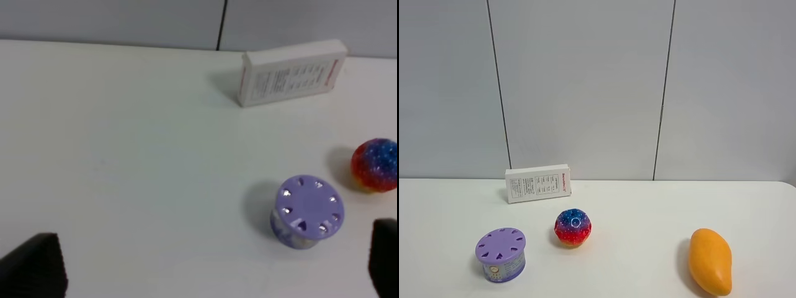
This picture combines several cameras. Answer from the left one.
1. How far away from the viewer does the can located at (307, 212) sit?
39.5 centimeters
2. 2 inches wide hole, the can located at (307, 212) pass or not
no
